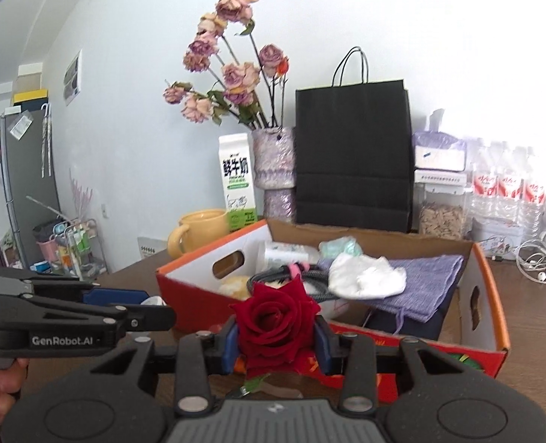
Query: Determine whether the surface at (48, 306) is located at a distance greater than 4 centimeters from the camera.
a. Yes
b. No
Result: a
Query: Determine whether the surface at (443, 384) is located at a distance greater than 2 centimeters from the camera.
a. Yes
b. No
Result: a
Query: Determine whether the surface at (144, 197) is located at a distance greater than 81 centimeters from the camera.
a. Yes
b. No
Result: a
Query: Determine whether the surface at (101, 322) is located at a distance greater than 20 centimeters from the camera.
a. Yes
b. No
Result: b
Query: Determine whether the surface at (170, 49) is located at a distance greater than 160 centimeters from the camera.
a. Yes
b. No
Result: b
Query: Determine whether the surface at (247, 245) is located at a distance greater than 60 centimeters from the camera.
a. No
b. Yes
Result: a
